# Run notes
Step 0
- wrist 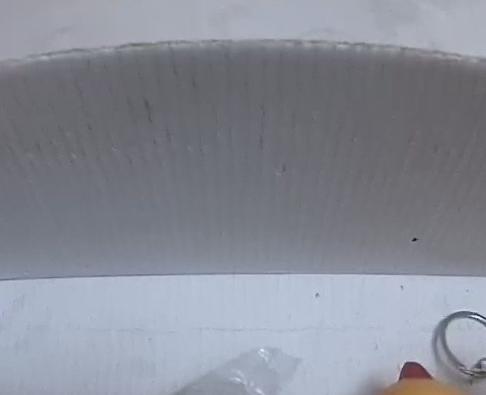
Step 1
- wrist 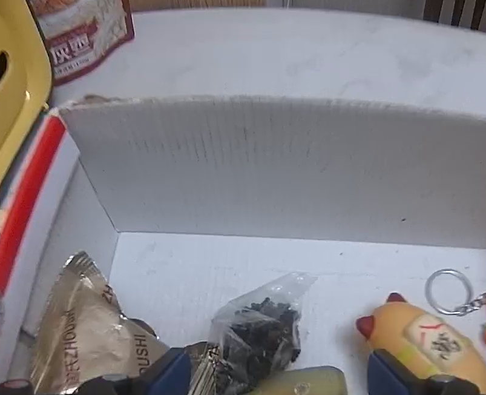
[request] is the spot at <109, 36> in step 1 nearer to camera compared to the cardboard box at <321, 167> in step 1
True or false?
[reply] false
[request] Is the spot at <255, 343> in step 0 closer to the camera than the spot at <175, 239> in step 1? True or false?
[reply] true
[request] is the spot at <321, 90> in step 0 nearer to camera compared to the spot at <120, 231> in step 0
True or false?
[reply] true
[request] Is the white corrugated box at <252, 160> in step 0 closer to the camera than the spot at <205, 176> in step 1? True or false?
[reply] true
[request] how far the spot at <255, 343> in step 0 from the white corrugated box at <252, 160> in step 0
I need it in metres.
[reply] 0.075 m
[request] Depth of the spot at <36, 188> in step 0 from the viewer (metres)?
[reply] 0.169 m
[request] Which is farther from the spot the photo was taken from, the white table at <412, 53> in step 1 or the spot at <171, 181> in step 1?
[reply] the white table at <412, 53> in step 1
